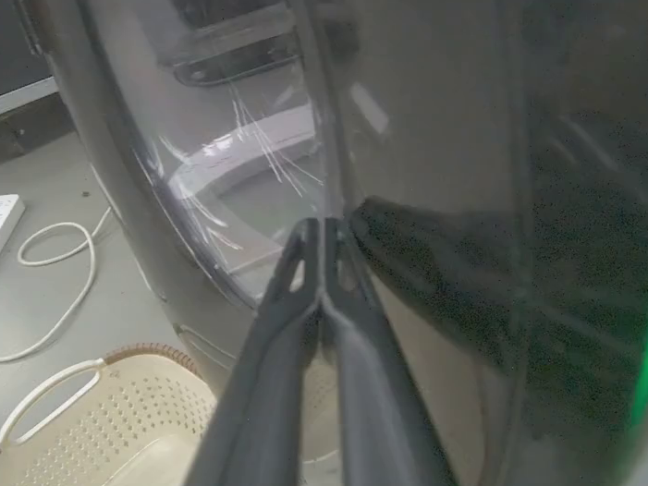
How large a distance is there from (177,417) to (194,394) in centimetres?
8.1

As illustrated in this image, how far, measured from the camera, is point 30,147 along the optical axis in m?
1.131

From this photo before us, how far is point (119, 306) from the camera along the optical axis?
2.446ft

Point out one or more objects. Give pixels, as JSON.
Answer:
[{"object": "washing machine door", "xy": [553, 153]}]

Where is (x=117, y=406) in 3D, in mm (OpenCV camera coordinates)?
(-237, 187, 525)

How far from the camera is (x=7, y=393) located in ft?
2.088

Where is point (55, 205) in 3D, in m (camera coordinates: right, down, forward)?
(-0.580, -0.080, 0.947)

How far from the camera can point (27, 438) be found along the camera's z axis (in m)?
0.447

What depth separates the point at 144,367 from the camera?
0.512m

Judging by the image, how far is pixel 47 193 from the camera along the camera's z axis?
0.983m

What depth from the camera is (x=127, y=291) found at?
0.770 m

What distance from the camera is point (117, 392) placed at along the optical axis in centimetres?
51.5
